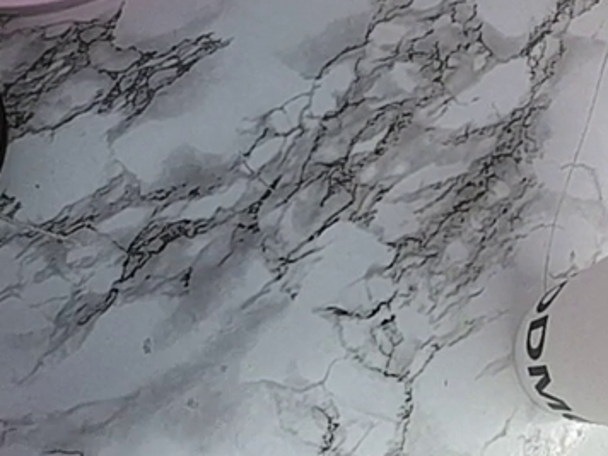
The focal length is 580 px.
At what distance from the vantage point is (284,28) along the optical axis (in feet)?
0.895

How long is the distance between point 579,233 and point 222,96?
188mm

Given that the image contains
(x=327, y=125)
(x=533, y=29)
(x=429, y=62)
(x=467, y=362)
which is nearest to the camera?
(x=467, y=362)

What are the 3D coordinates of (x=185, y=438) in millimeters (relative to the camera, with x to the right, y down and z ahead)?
(-48, 81, 213)

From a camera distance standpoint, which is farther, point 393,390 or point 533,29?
point 533,29

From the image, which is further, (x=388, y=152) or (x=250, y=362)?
(x=388, y=152)

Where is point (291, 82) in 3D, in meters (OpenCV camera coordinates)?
(-0.007, -0.068, 0.265)

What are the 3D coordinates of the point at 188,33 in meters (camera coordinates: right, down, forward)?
(-0.057, -0.092, 0.263)

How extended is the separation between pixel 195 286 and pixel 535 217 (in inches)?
6.43

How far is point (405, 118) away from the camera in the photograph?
0.269m

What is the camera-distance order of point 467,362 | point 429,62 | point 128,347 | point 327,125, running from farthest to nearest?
point 429,62 → point 327,125 → point 467,362 → point 128,347

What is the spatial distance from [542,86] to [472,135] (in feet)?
0.199

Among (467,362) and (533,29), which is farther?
(533,29)

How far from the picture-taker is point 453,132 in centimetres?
27.2

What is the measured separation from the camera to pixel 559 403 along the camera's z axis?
0.707 feet

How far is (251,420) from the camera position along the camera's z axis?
219mm

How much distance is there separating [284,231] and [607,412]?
148 mm

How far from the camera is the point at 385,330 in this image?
238 millimetres

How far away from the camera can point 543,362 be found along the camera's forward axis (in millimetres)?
216

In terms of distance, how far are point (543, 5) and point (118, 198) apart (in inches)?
10.43

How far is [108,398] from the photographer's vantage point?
0.212 m

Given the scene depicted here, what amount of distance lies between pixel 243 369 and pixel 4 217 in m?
0.119

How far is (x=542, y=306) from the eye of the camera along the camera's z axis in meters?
0.235
